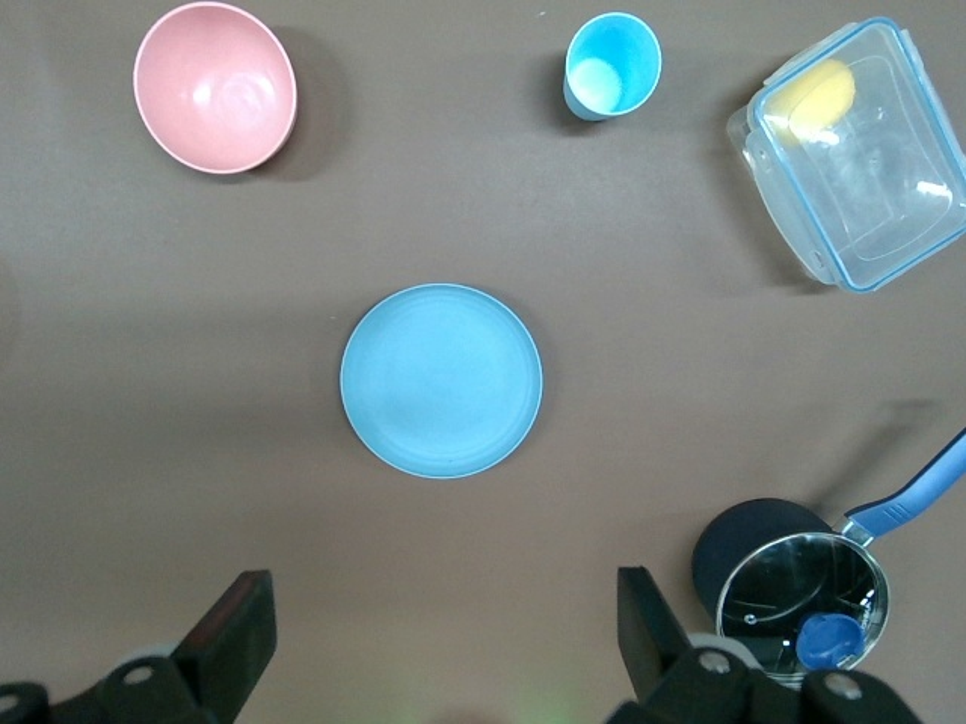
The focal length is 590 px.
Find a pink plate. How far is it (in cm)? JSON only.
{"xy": [213, 71], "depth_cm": 51.8}
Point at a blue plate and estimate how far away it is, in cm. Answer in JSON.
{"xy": [441, 362], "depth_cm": 59.4}
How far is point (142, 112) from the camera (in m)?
0.49
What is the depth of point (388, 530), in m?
0.63
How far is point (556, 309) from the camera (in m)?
0.59
